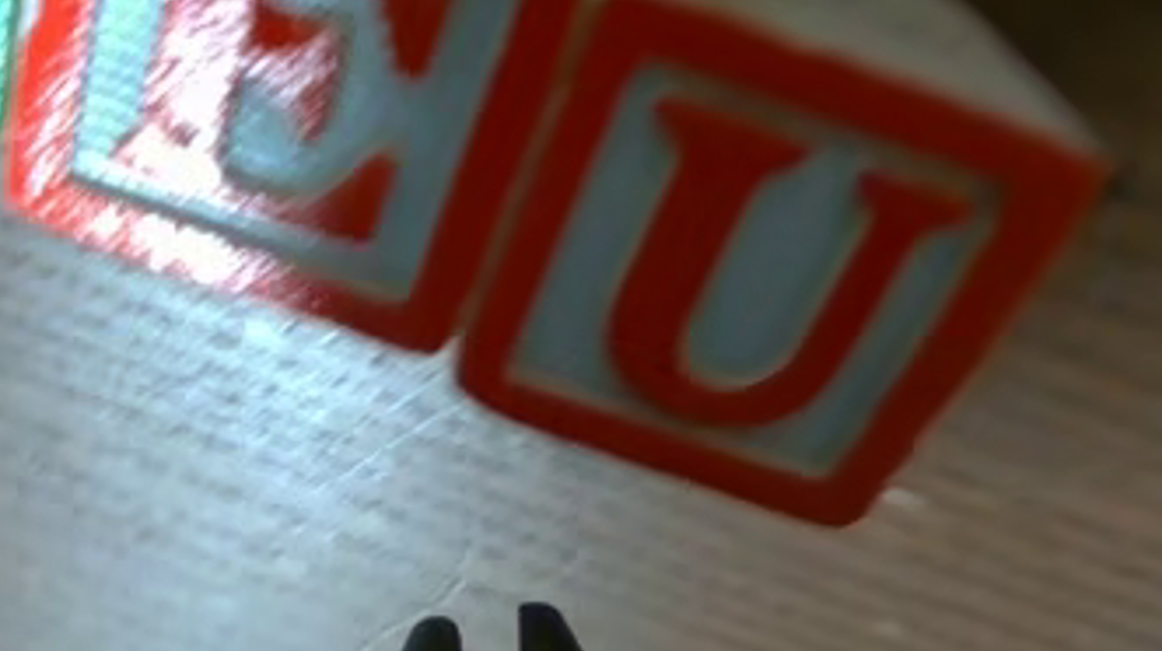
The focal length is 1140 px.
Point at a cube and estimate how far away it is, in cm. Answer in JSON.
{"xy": [820, 173], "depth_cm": 6.4}
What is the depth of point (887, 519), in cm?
11.3
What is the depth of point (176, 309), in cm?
11.0
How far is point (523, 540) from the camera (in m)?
0.120
